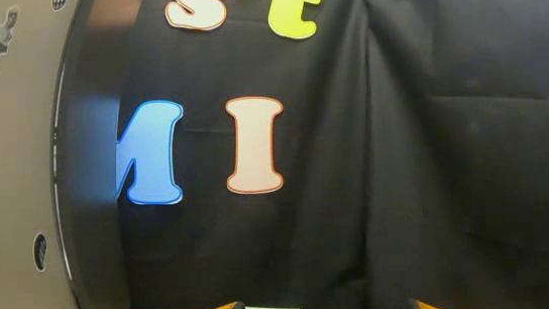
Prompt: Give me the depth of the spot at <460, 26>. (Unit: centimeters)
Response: 64.1 cm

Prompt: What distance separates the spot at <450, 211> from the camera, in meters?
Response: 0.671 m

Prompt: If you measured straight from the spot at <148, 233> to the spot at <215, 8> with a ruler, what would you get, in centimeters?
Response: 71.2 cm

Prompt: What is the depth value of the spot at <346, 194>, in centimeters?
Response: 85.2 cm

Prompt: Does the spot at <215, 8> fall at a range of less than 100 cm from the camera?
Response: Yes

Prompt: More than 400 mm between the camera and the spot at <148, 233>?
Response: Yes

